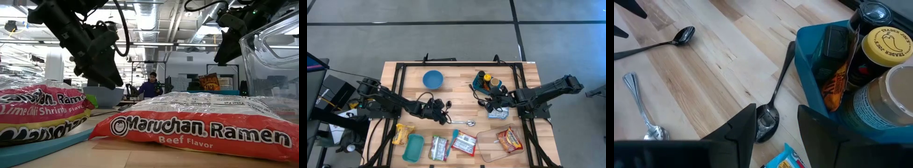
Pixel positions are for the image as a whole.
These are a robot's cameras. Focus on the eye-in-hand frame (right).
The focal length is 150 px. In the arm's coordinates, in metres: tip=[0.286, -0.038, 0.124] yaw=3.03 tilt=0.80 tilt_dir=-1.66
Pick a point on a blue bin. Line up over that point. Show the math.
Blue bin: at (810, 37)
Spot straight below the gripper: (772, 132)
Offset right in the image ≈ 0.064 m
Offset up in the image ≈ 0.147 m
Image right, in the arm's axes = (cos(yaw), sin(yaw)) = (cos(3.03), sin(3.03)) = (-0.994, 0.111)
Image up, in the arm's axes = (-sin(yaw), cos(yaw)) = (-0.111, -0.994)
Move = offset right · image right + offset up · image up = 0.064 · (-0.994, 0.111) + 0.147 · (-0.111, -0.994) = (-0.080, -0.139) m
New position = tip + move = (0.286, -0.038) + (-0.080, -0.139) = (0.206, -0.177) m
Length of the move = √((-0.080)² + (-0.139)²) = 0.160 m
Lined up to begin with (within 0.02 m)? 0.160 ≥ 0.02, so no
